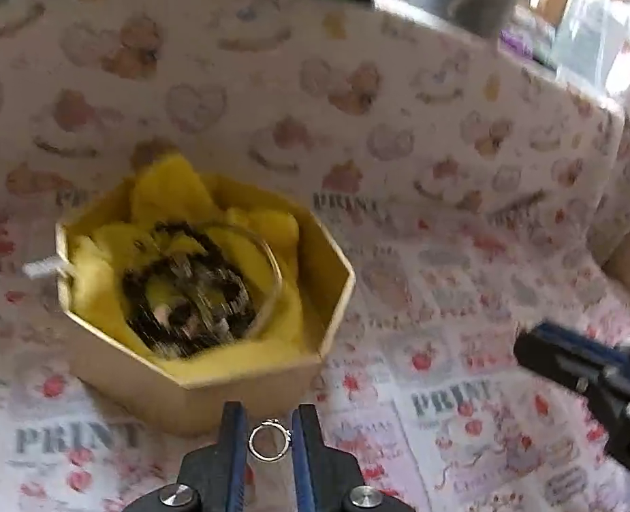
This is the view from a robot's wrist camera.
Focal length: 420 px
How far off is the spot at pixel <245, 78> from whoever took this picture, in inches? Maybe 8.8 in.
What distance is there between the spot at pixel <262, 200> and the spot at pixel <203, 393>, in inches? 4.6 in
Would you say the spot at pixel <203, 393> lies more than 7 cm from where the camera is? yes
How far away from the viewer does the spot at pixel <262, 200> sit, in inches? I'd say 8.4 in.
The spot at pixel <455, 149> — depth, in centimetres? Roughly 30.7 cm.
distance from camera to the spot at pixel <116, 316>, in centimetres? Depth: 13.5 cm.
